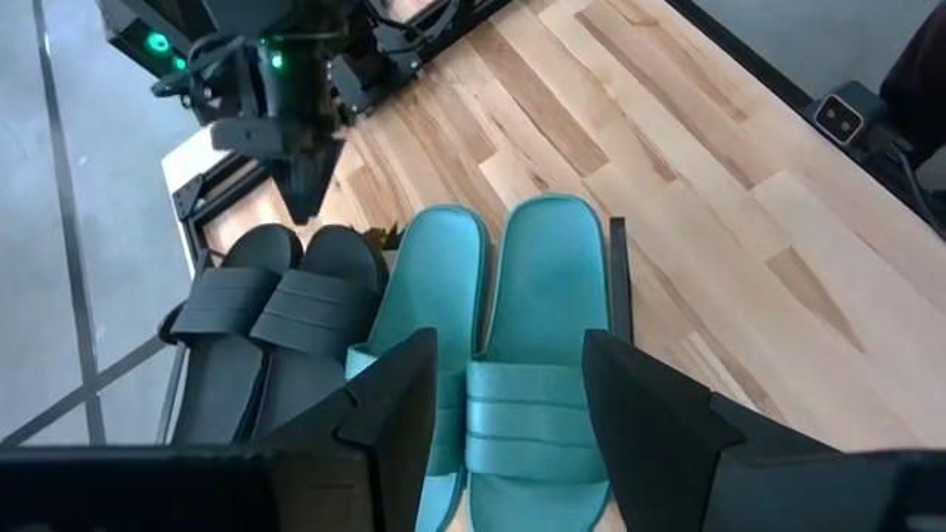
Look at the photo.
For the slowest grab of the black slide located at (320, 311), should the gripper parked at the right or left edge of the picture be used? right
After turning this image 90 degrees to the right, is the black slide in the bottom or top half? top
